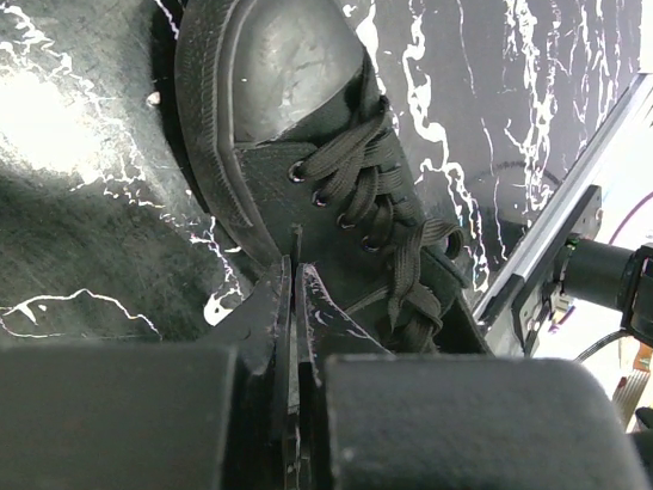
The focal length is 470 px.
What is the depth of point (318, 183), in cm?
18.3
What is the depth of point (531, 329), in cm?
46.4
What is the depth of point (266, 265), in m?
0.214
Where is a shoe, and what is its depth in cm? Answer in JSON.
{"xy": [296, 154], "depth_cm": 17.3}
